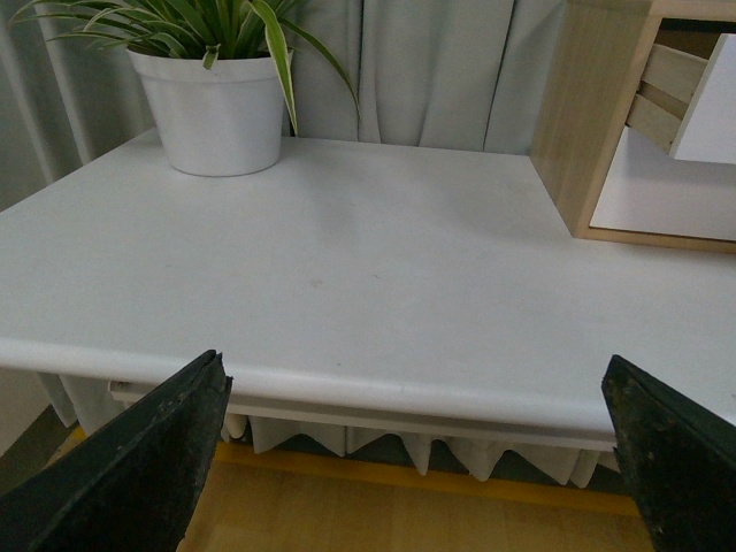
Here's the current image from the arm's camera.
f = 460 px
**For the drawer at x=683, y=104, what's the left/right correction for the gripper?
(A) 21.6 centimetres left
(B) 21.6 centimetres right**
(B)

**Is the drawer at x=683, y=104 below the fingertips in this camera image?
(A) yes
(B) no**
(B)

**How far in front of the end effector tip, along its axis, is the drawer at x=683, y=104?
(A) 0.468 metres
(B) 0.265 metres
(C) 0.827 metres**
(B)

